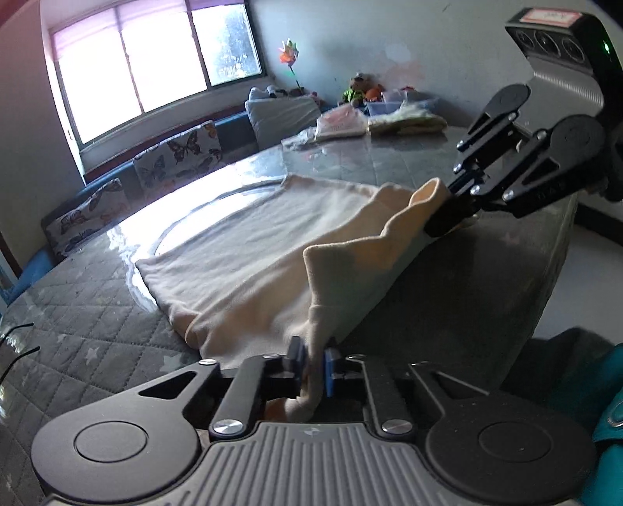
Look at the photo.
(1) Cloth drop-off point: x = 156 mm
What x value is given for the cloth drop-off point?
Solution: The x value given for the cloth drop-off point is 156 mm.
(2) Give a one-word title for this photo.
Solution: Folding
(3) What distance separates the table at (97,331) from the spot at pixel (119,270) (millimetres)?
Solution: 135 mm
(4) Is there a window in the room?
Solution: Yes, there is a window in the room.
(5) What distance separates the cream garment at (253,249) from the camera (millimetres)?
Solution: 310 mm
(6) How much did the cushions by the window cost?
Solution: Can't tell from the photo.
